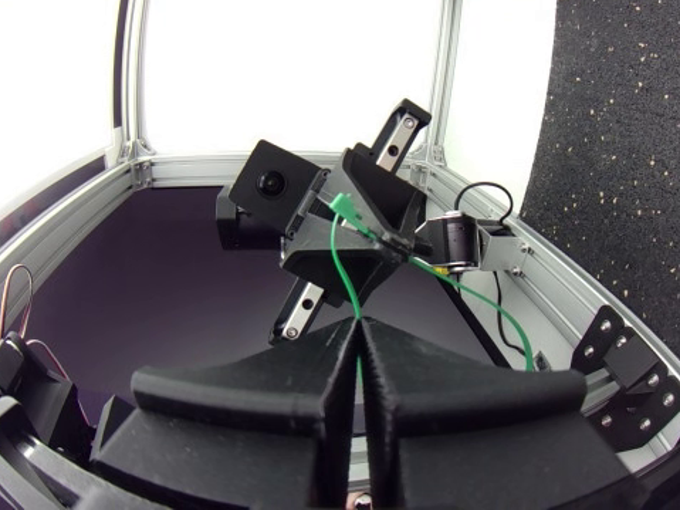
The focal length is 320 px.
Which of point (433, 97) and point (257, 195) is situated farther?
point (433, 97)

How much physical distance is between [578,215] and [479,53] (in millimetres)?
417

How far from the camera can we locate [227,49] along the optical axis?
0.60 m

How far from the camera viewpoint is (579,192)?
0.32 metres

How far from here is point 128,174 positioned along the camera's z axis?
0.62 meters

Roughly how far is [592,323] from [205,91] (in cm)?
84.1

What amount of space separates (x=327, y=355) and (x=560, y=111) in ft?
1.52

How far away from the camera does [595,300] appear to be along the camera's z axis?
0.28 m

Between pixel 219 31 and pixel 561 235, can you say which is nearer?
pixel 561 235

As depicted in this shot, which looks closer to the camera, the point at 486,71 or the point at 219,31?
the point at 486,71

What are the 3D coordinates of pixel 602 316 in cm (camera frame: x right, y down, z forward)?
(28.4, 7.2, 26.2)

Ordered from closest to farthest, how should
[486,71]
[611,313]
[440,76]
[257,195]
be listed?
[257,195]
[611,313]
[486,71]
[440,76]

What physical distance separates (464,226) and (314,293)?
0.30 m

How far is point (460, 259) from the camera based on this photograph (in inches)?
16.37

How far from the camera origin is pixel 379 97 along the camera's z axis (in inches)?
27.65

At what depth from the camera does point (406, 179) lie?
76.7cm

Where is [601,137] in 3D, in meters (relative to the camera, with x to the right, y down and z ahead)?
(0.312, -0.139, 0.274)

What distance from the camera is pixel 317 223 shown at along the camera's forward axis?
0.15 metres

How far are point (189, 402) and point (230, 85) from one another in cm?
76.7

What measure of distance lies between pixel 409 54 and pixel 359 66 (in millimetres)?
126

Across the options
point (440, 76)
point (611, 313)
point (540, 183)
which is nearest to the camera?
point (611, 313)

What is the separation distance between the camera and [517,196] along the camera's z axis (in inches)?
18.57

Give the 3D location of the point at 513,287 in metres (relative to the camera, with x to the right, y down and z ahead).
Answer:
(0.290, 0.058, 0.487)
